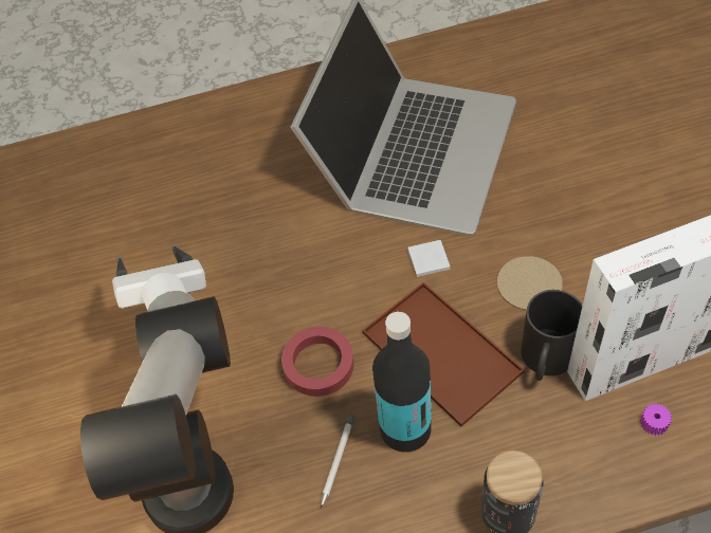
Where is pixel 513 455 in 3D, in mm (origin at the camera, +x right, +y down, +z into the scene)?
(203, 243, 1201)

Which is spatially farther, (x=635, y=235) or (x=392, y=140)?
(x=392, y=140)

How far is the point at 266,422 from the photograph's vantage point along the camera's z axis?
4.599 ft

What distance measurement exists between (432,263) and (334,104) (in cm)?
31.8

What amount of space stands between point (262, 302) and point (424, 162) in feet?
1.28

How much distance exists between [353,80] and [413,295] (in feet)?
1.32

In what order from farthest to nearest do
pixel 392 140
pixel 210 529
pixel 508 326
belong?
pixel 392 140, pixel 508 326, pixel 210 529

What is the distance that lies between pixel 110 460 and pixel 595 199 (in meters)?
0.95

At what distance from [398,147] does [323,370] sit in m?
0.46

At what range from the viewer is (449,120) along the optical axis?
171.2 cm

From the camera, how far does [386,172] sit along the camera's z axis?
164.9cm

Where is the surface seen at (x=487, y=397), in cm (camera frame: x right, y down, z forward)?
(19.7, 19.5, 139.6)

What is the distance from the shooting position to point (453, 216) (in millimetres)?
1584

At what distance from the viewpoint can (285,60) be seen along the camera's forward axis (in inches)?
111.10

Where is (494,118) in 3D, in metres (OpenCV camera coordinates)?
(0.254, -0.269, 1.705)

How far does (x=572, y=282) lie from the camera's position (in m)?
1.50

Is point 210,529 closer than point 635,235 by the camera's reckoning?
Yes

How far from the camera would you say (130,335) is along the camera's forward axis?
1.51 metres

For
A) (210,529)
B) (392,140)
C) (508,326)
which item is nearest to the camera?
(210,529)

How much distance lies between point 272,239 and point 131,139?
1.252ft

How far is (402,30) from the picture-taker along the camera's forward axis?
286.0cm

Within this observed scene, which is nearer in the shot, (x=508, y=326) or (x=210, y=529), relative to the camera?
(x=210, y=529)

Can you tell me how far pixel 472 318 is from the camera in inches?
58.25
